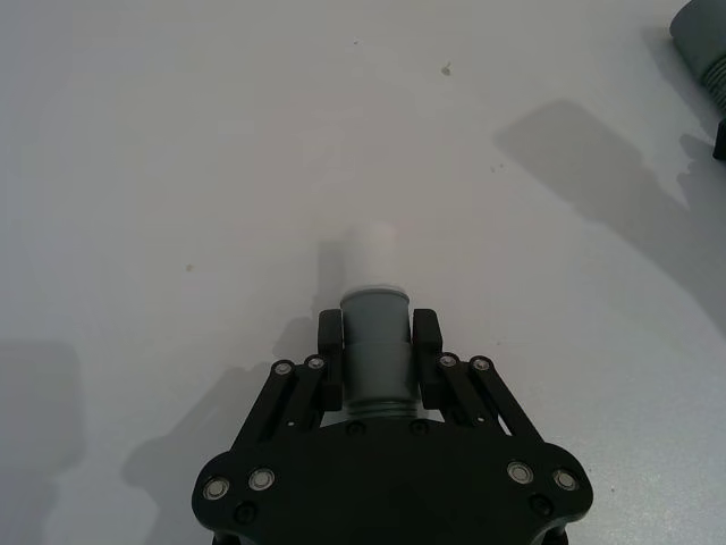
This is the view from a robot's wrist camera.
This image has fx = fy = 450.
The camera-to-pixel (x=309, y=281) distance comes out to 0.19 m.
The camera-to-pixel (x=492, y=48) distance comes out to 0.26 m.
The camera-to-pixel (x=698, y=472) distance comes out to 0.17 m.
